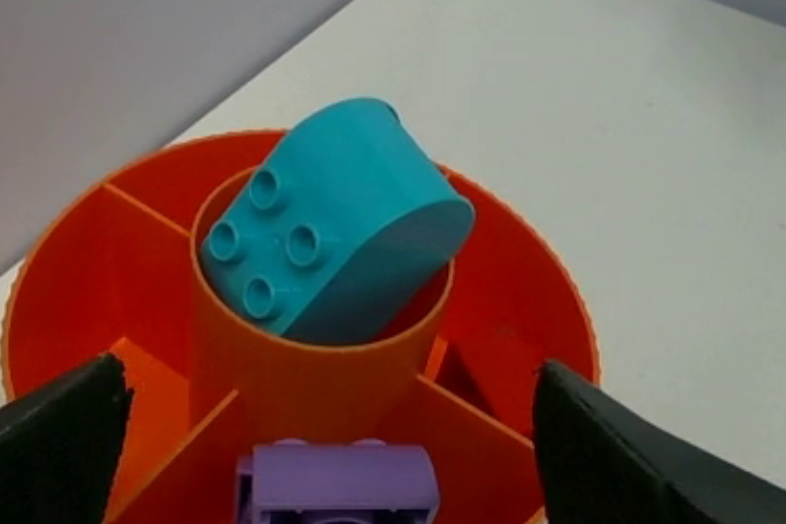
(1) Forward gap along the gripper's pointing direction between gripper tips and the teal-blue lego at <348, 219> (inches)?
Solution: 1.2 in.
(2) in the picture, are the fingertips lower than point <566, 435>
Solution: No.
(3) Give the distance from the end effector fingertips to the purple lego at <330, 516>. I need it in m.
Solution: 0.025 m.
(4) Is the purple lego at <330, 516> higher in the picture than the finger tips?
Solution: No.
